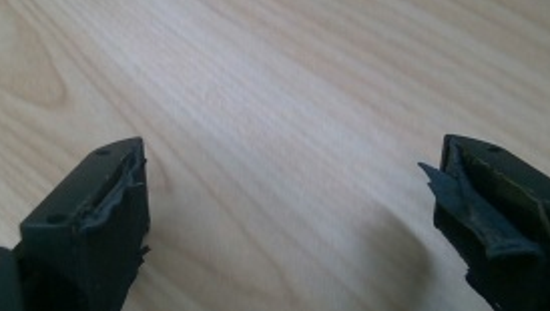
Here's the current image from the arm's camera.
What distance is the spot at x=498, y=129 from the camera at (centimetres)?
It's roughly 13.2 centimetres from the lens.
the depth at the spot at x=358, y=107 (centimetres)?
Approximately 12.9 centimetres.
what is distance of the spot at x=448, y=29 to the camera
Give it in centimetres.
The spot at x=448, y=29 sits about 14.9 centimetres away.
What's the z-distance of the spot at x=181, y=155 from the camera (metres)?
About 0.115 metres.
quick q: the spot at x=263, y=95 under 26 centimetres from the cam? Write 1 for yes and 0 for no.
1
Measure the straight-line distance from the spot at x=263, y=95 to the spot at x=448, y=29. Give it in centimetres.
About 7.1 centimetres, straight-line.
